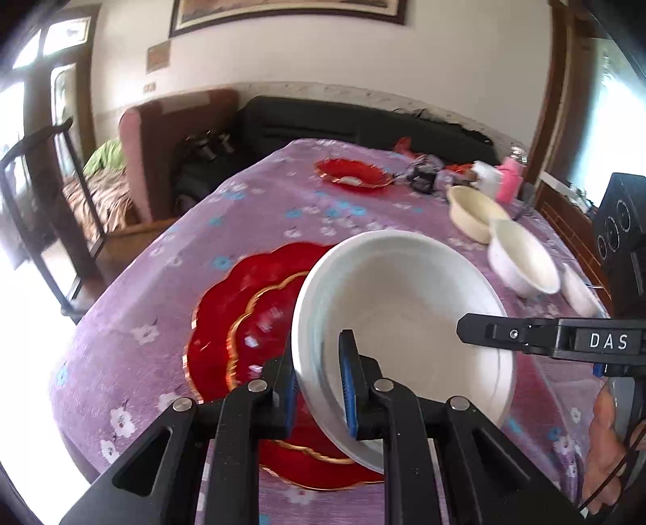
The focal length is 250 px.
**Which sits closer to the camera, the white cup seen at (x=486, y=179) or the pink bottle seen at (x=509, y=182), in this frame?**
The white cup

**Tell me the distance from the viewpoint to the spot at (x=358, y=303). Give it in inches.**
5.5 in

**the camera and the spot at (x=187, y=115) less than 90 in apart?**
Yep

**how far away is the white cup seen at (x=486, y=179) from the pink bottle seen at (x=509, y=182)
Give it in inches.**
7.5 in

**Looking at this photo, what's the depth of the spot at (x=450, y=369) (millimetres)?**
135 mm

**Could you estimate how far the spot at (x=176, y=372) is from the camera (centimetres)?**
15.6 cm

